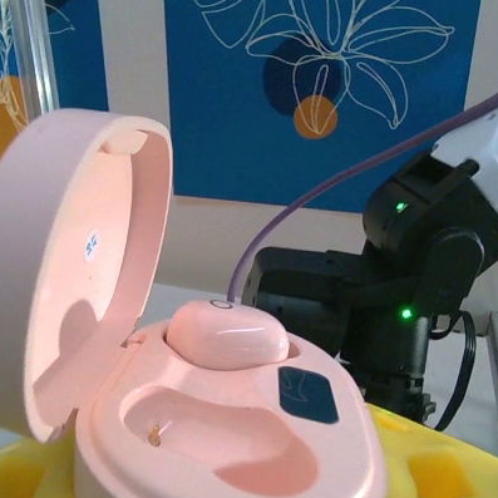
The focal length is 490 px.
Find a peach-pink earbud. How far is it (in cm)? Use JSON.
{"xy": [217, 335], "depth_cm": 10.1}
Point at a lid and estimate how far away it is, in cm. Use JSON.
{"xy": [33, 220], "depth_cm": 7.6}
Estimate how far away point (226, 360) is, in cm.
9.9
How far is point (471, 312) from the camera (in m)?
0.708
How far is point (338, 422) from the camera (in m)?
0.082
